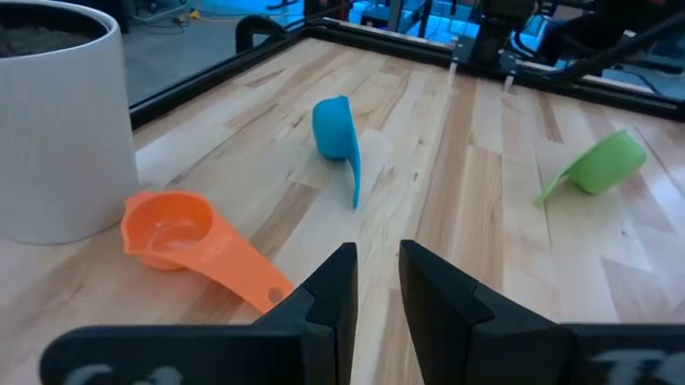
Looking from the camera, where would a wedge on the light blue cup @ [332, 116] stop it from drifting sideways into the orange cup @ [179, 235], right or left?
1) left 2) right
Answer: 1
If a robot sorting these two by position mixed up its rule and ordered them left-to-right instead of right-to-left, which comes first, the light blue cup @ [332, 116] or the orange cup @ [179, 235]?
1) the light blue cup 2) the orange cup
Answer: 2
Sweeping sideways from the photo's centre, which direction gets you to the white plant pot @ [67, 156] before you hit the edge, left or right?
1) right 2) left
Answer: 2
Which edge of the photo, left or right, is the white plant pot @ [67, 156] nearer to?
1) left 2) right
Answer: 1
